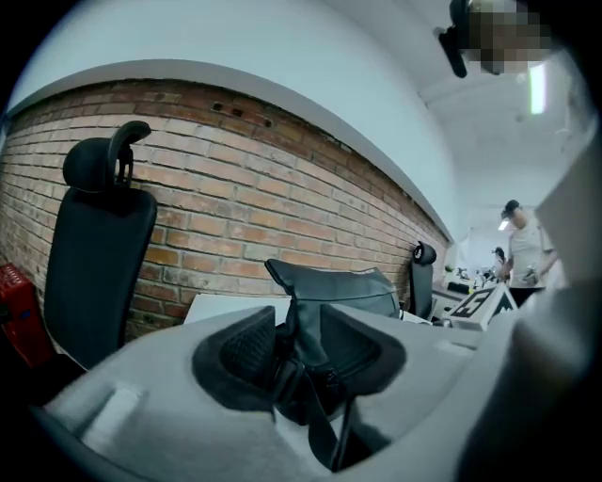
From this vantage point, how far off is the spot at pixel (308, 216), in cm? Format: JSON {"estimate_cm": 53.7}
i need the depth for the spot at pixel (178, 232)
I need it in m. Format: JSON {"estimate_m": 0.347}
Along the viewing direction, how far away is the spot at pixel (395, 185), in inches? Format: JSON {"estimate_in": 31.7}
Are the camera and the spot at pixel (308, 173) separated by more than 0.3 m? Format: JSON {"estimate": true}
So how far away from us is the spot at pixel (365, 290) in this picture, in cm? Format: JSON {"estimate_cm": 22.8}
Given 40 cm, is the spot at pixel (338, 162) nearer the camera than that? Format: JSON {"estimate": false}
